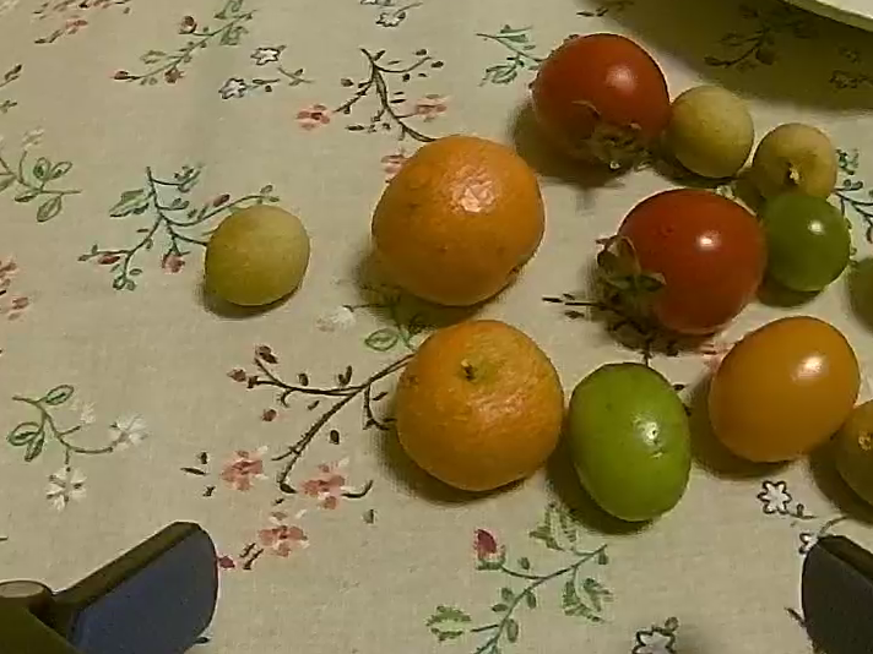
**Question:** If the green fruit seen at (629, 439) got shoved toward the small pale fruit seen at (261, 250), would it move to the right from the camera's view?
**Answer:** no

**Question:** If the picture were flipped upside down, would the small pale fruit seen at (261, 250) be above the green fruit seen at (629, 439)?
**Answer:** no

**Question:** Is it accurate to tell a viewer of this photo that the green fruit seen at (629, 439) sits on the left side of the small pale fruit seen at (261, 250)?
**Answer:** no

